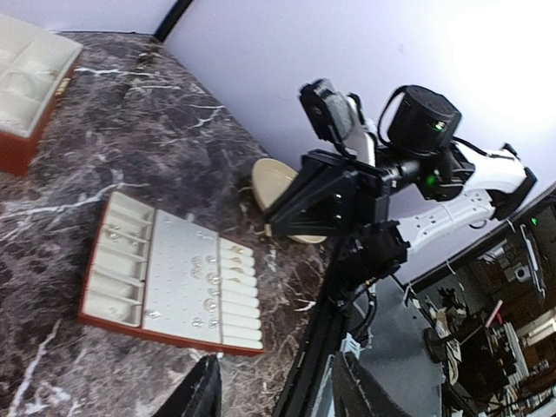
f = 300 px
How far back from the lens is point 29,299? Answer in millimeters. 199 millimeters
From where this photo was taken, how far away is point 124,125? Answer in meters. 0.412 meters
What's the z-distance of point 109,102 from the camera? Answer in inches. 16.4 inches
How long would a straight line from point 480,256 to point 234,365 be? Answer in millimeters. 691 millimeters
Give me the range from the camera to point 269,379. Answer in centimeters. 33.0 centimeters
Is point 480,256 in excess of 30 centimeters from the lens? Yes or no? yes
